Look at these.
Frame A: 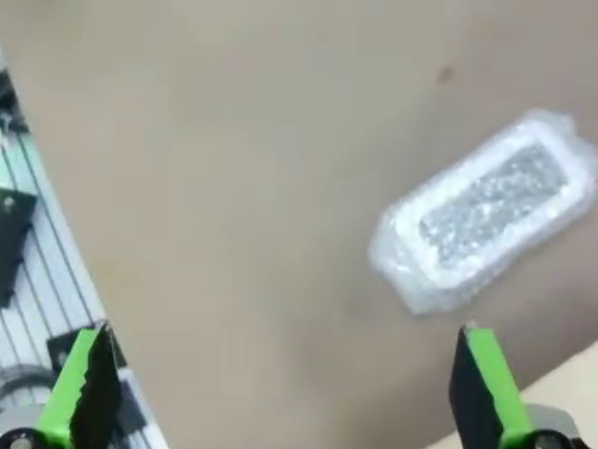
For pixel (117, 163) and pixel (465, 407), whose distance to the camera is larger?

pixel (117, 163)

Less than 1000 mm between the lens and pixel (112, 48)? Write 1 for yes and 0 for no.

1

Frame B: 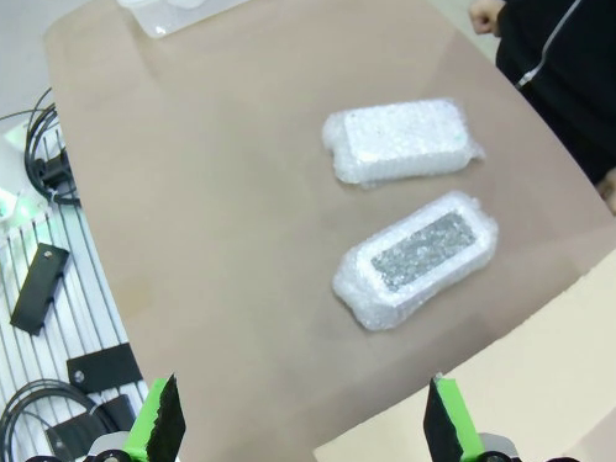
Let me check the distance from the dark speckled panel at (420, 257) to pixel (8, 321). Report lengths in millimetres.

654

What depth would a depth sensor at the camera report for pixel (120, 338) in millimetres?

606

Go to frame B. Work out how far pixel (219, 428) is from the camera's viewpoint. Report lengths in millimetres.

421

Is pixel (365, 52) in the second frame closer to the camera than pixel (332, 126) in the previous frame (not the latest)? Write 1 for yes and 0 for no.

0

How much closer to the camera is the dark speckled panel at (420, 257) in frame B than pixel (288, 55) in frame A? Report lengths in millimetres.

91

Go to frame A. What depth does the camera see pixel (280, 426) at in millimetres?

477

